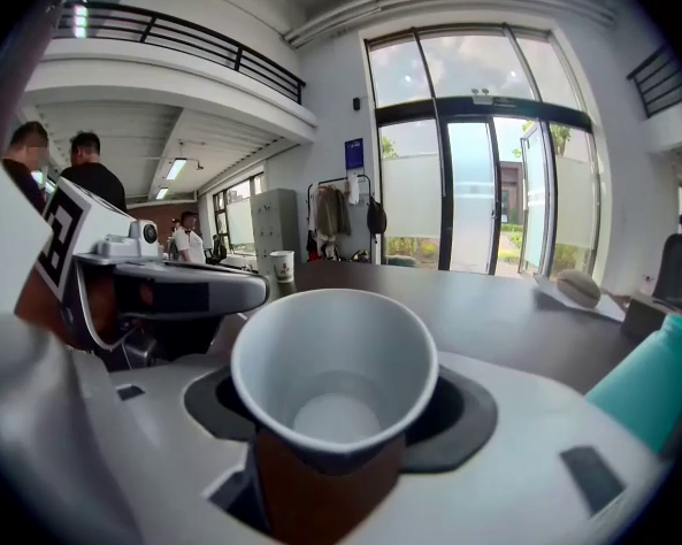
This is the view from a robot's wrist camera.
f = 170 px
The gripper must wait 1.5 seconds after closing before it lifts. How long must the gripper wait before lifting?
It must wait 1.5 seconds.
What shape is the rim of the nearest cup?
The rim is round.
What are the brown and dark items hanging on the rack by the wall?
Clothes
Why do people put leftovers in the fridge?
The cold slows spoilage and keeps the food safe to eat for longer.
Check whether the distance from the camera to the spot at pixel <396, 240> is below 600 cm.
yep
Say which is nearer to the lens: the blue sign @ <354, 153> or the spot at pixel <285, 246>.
the blue sign @ <354, 153>
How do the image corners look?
Dark and vignetted
